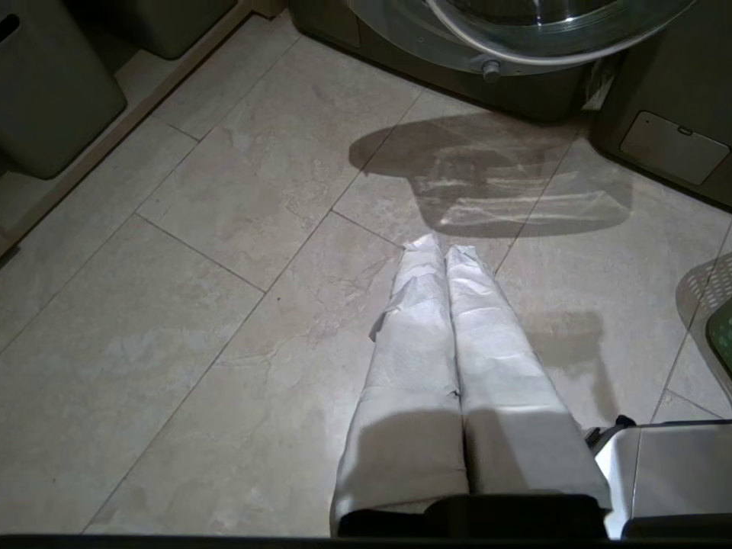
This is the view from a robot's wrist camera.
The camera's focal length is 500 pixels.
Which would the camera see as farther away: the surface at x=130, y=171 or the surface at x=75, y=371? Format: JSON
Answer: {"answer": "surface at x=130, y=171"}
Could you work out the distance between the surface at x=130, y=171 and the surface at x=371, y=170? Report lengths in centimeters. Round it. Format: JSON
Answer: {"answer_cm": 50}
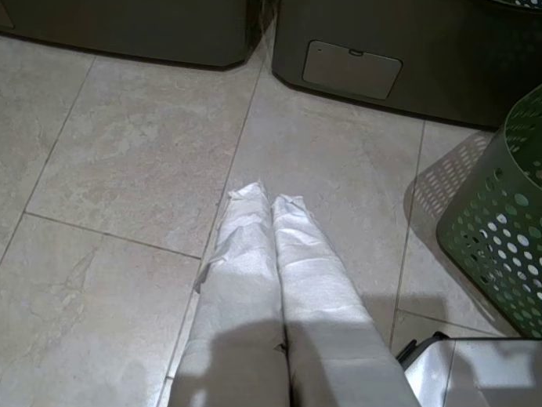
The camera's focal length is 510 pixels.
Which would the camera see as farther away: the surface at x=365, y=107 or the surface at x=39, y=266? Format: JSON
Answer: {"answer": "surface at x=365, y=107"}
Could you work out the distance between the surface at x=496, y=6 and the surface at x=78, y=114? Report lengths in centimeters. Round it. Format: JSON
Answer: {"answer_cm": 74}
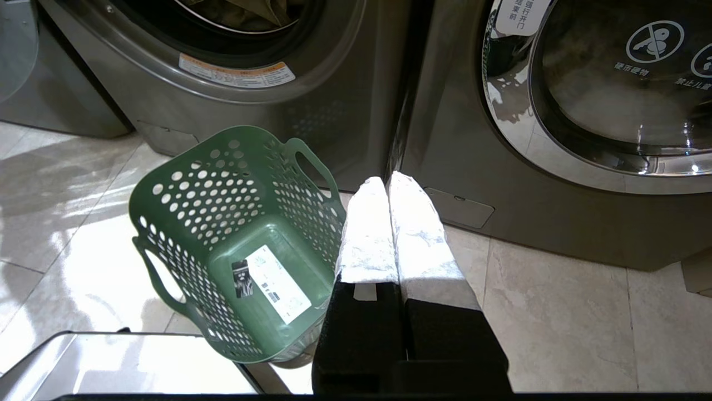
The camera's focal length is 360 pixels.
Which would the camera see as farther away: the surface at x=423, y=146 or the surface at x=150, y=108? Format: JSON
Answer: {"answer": "surface at x=150, y=108"}
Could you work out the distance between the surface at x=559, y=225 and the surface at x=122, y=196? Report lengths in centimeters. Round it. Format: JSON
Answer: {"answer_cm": 110}
